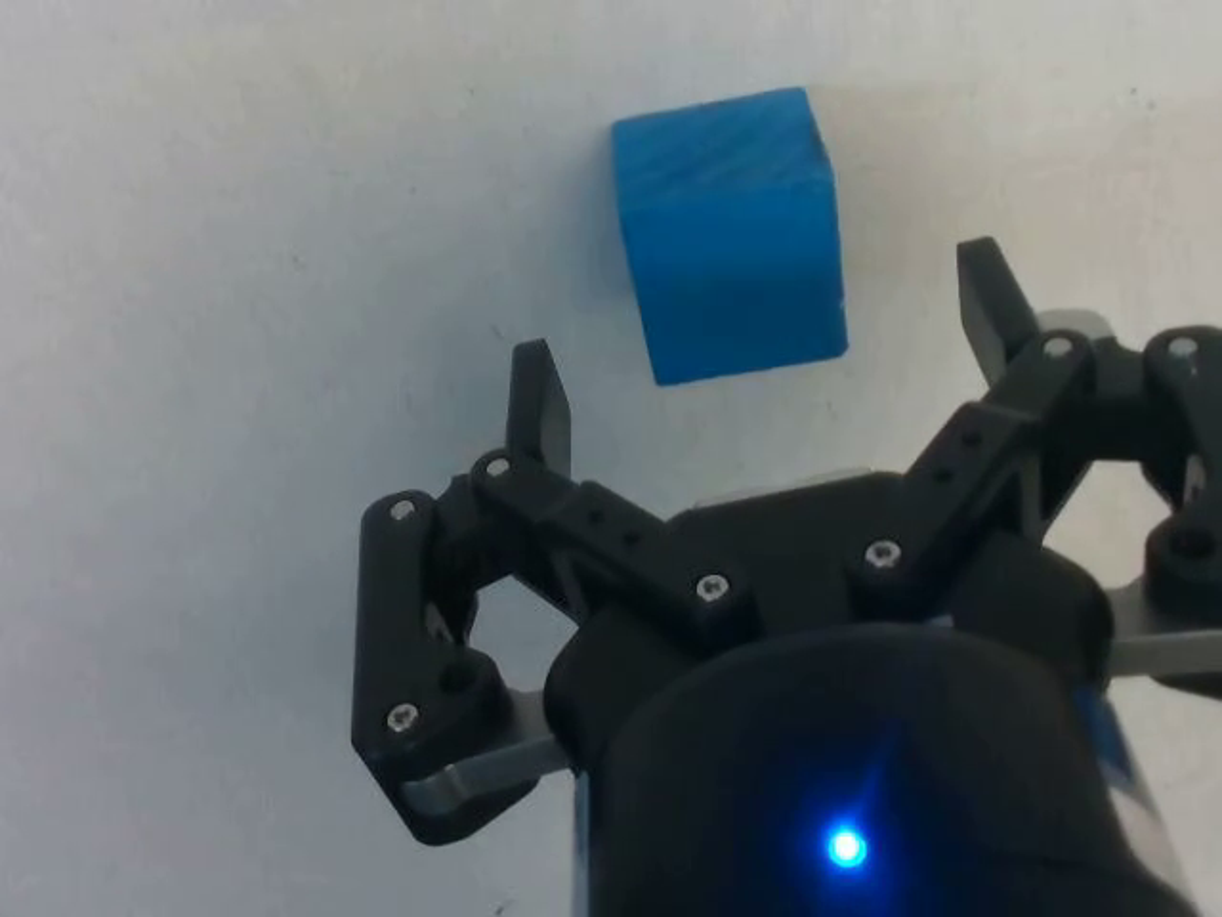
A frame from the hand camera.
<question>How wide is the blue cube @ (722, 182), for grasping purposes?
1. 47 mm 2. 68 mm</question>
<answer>1.</answer>
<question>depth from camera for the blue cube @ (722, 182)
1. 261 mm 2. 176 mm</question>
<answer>1.</answer>
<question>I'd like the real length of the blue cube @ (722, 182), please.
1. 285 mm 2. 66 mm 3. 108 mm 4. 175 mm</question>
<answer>2.</answer>
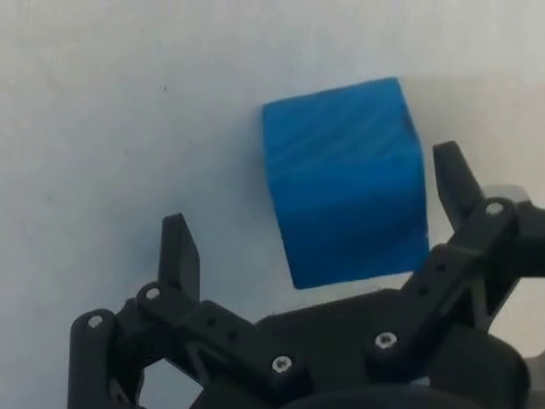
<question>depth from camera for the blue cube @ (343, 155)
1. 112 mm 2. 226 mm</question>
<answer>2.</answer>
